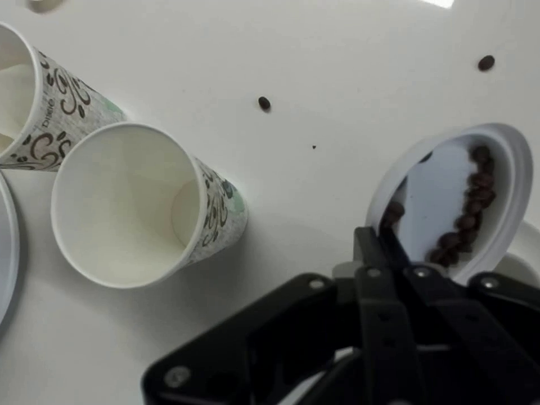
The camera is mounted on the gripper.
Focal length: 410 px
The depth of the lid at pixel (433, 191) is 18.1 centimetres.
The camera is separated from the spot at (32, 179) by 37.9 centimetres.
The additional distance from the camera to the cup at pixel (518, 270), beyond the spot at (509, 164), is 7.8 centimetres.
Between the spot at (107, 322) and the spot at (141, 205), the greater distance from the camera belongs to the spot at (107, 322).
